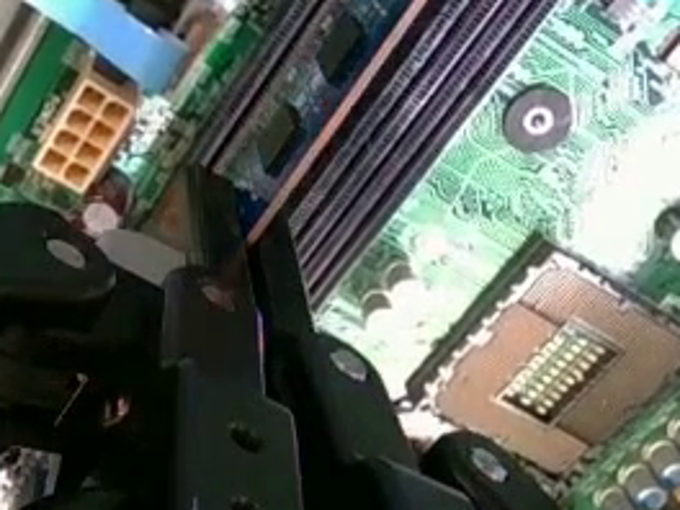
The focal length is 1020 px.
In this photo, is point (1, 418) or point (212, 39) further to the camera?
point (212, 39)

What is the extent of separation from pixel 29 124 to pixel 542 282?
99 millimetres

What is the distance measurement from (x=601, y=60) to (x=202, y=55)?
0.222 ft

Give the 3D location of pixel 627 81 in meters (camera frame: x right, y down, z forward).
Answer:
(0.048, -0.030, 0.183)

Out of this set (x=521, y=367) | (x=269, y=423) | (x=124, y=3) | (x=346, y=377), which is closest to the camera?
(x=269, y=423)

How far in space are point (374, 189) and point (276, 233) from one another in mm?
32

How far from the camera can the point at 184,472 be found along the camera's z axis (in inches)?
3.25

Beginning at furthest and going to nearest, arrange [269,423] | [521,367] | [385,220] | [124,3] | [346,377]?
[521,367], [385,220], [124,3], [346,377], [269,423]

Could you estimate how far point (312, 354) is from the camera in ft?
0.417

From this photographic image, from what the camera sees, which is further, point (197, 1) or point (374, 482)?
point (197, 1)

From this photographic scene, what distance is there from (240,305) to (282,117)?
53 mm

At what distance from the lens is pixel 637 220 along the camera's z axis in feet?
0.643

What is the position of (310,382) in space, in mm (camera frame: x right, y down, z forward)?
(-4, 15, 120)

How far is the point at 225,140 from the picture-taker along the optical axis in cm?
17.2

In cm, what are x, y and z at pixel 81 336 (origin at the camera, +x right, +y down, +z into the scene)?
(-2.9, 0.9, 11.0)

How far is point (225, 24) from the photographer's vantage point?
0.538 ft

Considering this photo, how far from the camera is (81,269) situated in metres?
0.112

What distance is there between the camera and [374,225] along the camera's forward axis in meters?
0.183

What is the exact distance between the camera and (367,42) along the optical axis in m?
0.166

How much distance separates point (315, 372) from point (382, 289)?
74 mm

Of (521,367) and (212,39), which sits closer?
(212,39)

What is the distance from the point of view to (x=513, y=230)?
19.4 centimetres

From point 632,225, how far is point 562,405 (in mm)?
40
